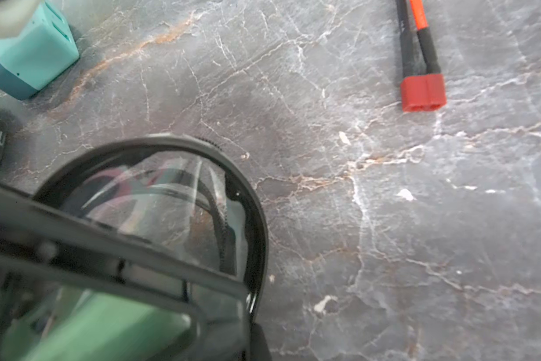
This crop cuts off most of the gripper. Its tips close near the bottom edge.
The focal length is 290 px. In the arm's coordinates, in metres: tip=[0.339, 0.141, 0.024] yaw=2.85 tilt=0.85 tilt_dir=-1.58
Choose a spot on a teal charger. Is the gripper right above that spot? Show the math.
Teal charger: pixel (28, 56)
Going straight down, the gripper lands at: (240, 352)
Error right in the image ≈ -0.117 m
Error up in the image ≈ 0.129 m
Image right, in the arm's axes = (cos(yaw), sin(yaw)) = (cos(2.85), sin(2.85)) = (-0.958, 0.287)
Image up, in the arm's axes = (-sin(yaw), cos(yaw)) = (-0.287, -0.958)
Move = error right × image right + error up × image up = -0.117 × (-0.958, 0.287) + 0.129 × (-0.287, -0.958) = (0.075, -0.157) m
New position = tip + move = (0.339, 0.141) + (0.075, -0.157) = (0.414, -0.016) m
Distance to move = √(0.075² + (-0.157)²) = 0.174 m
Lined up (within 0.02 m)? 0.174 ≥ 0.02, so no
